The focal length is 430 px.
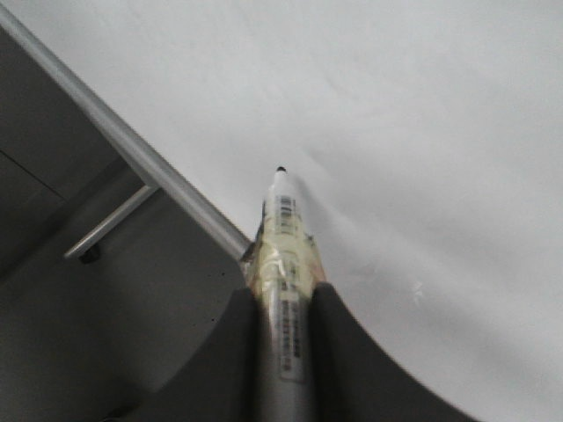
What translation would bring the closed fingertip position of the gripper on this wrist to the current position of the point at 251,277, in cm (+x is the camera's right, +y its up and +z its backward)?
(-1.0, 1.0, -0.6)

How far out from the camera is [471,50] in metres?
0.144

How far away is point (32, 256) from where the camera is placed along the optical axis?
119.6 centimetres

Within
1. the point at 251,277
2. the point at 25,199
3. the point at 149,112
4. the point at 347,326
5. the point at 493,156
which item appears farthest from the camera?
the point at 25,199

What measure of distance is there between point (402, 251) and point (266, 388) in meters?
0.120

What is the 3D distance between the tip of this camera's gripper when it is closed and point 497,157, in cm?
9.3

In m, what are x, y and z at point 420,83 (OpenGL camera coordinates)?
(0.049, 0.043, -0.158)

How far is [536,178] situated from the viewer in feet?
0.475

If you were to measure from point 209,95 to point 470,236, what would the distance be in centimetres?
15.1

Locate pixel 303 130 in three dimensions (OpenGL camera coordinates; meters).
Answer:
(0.008, 0.034, -0.203)

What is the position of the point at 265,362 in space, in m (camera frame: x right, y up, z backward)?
(-0.004, -0.034, -0.091)

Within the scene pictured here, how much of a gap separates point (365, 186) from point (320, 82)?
1.96 inches

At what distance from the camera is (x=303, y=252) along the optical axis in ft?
0.416

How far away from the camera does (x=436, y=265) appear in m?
0.183

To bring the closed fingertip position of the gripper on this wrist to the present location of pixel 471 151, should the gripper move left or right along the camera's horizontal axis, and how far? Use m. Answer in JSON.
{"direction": "right", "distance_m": 0.066}

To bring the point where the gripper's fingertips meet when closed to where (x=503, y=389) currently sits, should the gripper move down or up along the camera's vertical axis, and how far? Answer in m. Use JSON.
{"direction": "down", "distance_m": 0.048}

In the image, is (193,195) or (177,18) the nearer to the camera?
(177,18)

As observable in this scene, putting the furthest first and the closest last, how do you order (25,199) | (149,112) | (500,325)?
(25,199)
(149,112)
(500,325)

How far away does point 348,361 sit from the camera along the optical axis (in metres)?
0.078

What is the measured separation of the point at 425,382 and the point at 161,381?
3.203 feet

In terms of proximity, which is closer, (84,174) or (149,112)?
(149,112)

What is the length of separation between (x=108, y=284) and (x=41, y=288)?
7.37 inches

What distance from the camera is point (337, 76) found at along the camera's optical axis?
0.180 metres

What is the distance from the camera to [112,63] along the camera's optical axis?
0.288 metres

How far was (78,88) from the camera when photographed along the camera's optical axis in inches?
12.89

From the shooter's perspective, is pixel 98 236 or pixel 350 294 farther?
pixel 98 236
